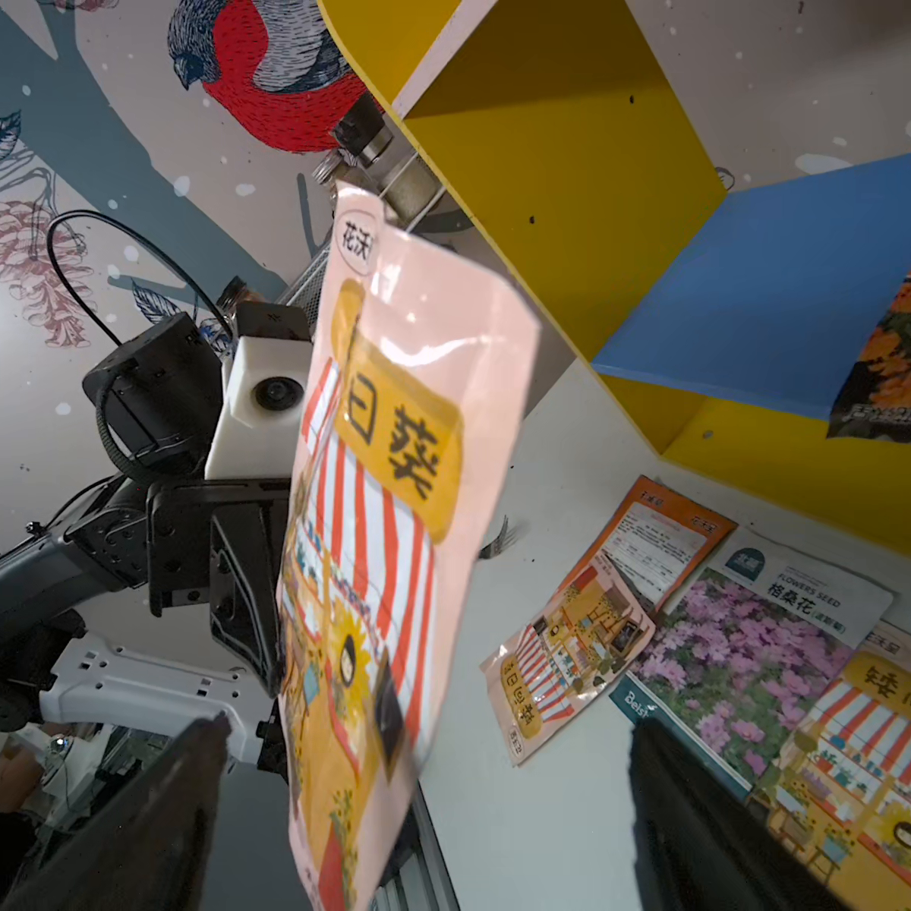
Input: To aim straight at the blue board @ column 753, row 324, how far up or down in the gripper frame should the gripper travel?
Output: up: 0.2 cm
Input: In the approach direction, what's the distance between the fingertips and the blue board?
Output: around 29.3 cm
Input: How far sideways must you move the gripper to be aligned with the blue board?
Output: right: 22.9 cm
